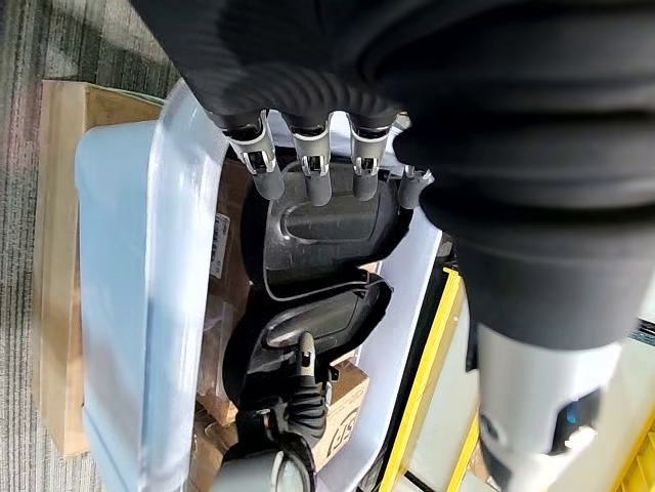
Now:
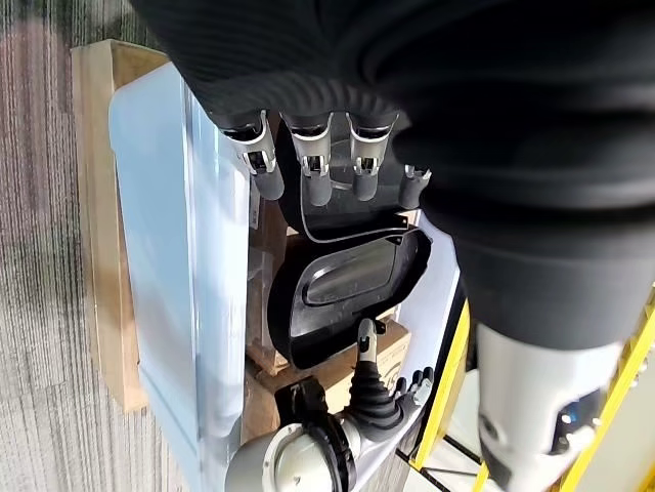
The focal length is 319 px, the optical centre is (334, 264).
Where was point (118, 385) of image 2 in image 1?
[57, 428]
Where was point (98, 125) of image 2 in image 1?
[64, 160]
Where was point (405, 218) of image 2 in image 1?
[365, 272]
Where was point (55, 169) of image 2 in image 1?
[13, 196]
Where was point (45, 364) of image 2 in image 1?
out of view
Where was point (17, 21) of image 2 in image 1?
out of view
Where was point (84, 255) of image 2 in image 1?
[34, 286]
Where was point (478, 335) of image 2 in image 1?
on the gripper
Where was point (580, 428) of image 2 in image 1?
on the gripper
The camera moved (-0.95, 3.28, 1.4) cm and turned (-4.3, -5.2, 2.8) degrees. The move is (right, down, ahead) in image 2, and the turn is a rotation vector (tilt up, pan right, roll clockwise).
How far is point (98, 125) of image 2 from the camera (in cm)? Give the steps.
Same point in image 1: (64, 160)
Lens distortion: small
Without the rotation = (64, 160) rotated by (4.3, 5.2, -2.8) degrees = (99, 153)
Shift in y = 153 − 125 = 28 px
Pixels from centre = 153 − 264 = -111 px
Depth = (focal length × move down − pixels from centre × move ahead) ÷ shift = (319 × 3.28 − (-111) × 1.4) ÷ 28 = (1046.32 − (-155.4)) ÷ 28 = 1201.72 ÷ 28 = 42.9 cm
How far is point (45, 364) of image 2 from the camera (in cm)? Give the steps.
Same point in image 1: out of view, so can't triangulate
Estimated depth ≈ 58.5 cm
